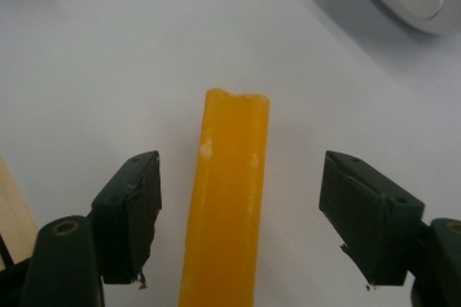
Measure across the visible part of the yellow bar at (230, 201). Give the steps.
Real size ≈ 2.7 cm
Edges: (192, 198), (260, 204)
Apparent size = √((260 - 192)² + (204 - 198)²) = 68 px
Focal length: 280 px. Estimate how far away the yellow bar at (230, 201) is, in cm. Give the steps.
Distance = focal length × real size / apparent size = 280 × 2.7 / 68 = 11.1 cm
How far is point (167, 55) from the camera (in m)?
0.199
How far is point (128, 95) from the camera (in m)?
0.193
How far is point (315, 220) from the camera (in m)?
0.174
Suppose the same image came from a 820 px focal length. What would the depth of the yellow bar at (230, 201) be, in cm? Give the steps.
Distance = focal length × real size / apparent size = 820 × 2.7 / 68 = 32.6 cm
